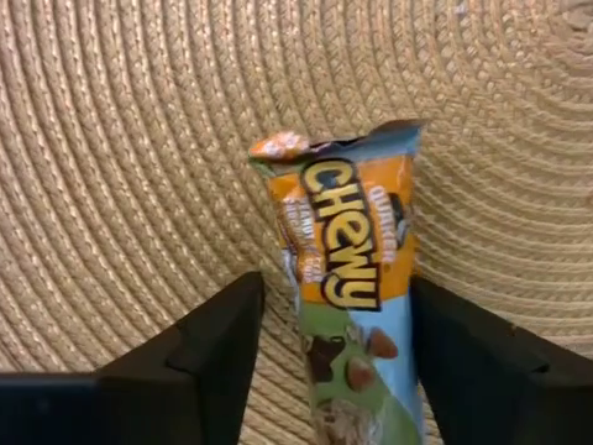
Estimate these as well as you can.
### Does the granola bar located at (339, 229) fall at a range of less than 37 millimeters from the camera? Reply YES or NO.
NO

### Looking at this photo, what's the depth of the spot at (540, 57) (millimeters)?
Depth: 106 millimeters.

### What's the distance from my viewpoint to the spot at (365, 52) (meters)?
About 0.104 meters from the camera.

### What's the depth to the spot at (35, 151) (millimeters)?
104 millimeters from the camera.

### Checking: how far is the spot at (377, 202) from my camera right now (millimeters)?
I'd say 80 millimeters.

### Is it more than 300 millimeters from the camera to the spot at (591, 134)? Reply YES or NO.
NO

